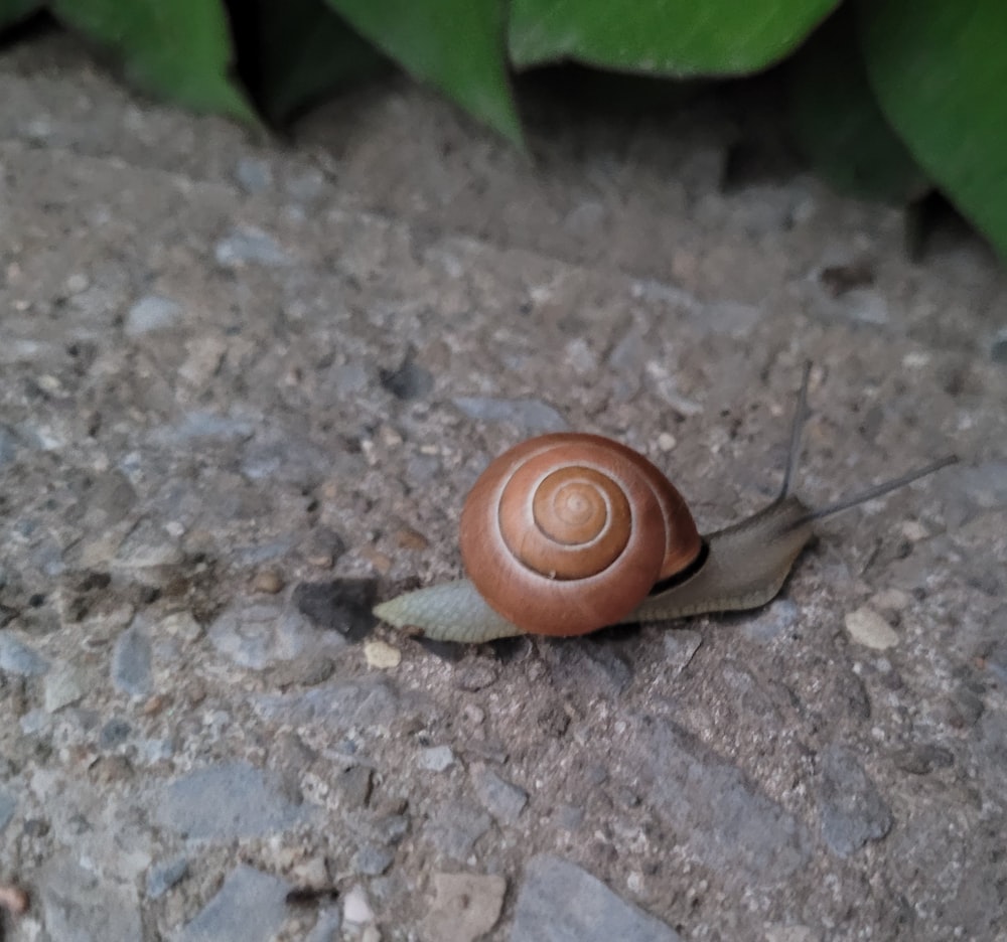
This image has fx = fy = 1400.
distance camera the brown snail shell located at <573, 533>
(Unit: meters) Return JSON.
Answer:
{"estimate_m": 0.125}
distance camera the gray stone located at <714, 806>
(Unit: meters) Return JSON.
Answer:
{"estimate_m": 0.121}
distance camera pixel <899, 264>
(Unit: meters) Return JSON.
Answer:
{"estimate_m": 0.167}
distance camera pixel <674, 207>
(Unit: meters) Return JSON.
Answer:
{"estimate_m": 0.173}
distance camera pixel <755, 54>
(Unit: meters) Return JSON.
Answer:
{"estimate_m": 0.133}
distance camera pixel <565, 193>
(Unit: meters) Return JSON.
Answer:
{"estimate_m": 0.173}
